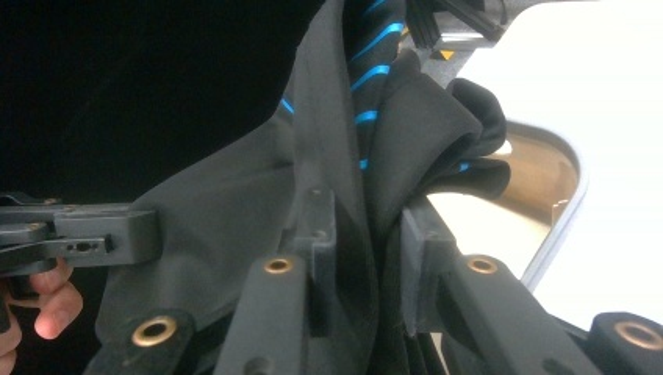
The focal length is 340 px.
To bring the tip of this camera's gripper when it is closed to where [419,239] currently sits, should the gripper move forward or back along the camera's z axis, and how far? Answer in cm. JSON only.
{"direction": "back", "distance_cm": 3.7}

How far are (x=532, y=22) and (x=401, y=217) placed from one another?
41.0 cm

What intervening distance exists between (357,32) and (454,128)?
0.055 meters

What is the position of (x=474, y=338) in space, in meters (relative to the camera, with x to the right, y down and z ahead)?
(0.025, 0.026, 0.058)

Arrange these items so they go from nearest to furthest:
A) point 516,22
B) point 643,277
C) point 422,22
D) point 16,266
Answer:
point 16,266 → point 643,277 → point 516,22 → point 422,22

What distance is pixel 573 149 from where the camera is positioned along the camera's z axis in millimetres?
176

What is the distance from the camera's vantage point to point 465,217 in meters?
0.275

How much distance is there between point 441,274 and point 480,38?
151.3cm

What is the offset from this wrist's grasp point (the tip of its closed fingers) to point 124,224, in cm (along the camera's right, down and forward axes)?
(-10.1, 0.8, 3.8)

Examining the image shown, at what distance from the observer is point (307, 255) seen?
75 mm

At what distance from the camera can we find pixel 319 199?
3.60 inches

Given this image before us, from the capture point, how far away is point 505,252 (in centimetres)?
24.6

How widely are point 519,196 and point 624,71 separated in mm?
145

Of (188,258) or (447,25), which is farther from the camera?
(447,25)

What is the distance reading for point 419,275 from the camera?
77mm

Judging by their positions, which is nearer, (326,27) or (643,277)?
(326,27)

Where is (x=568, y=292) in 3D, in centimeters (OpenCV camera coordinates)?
(15.4, 6.8, 21.8)

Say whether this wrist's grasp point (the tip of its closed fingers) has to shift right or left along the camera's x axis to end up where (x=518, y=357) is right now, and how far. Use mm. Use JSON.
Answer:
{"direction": "right", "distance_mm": 18}

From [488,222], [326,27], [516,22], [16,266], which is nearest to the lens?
[326,27]

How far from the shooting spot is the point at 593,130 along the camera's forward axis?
0.263 m

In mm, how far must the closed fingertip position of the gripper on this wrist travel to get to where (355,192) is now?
26

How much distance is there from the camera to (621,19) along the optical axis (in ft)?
1.065

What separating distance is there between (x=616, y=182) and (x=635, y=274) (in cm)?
6.6

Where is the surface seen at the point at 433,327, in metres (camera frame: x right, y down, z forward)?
(0.024, 0.033, 0.079)

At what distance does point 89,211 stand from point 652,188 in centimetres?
33.3

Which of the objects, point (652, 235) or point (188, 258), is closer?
point (188, 258)

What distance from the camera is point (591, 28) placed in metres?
0.336
